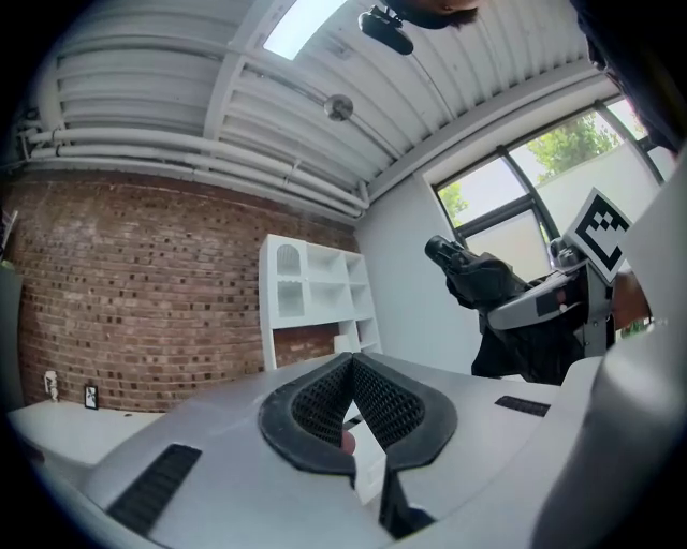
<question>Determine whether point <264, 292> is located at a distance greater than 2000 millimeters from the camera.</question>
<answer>nope</answer>
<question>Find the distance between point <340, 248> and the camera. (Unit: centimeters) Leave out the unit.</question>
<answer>199.1</answer>
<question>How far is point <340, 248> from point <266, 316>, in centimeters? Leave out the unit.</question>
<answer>126.8</answer>
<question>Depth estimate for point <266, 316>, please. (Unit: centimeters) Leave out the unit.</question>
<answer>95.4</answer>
